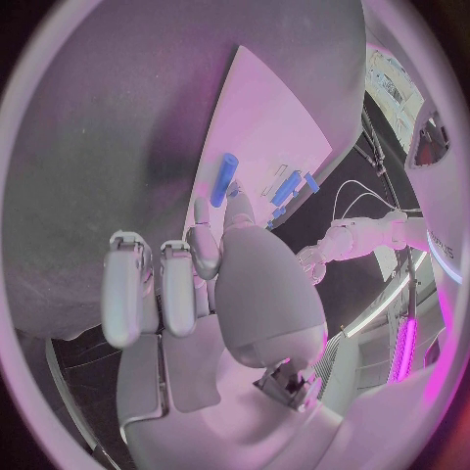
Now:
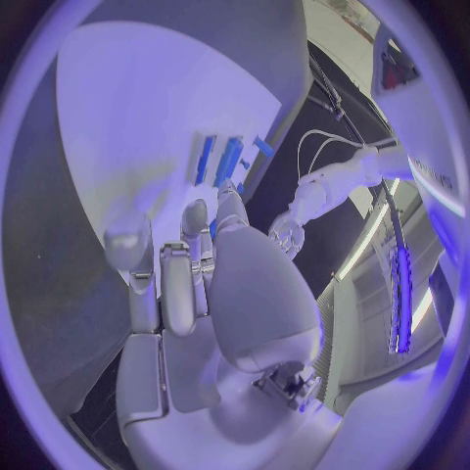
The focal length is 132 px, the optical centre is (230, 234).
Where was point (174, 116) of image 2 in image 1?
[268, 140]
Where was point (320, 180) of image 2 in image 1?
[350, 227]
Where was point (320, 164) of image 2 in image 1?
[354, 214]
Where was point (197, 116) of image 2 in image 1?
[279, 145]
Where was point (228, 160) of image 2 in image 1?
[287, 187]
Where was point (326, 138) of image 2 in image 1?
[364, 191]
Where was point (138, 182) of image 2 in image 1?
[232, 172]
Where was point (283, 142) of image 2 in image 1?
[325, 182]
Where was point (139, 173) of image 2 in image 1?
[235, 167]
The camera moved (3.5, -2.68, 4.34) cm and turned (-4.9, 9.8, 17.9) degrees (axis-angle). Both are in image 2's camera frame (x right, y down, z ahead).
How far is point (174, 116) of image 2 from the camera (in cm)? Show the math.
Same point in image 1: (268, 140)
Lens distortion: too large to triangulate
Depth by eye ≈ 8.2 cm
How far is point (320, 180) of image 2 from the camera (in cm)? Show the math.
Same point in image 1: (350, 227)
Lens distortion: too large to triangulate
Depth by eye ≈ 33.9 cm
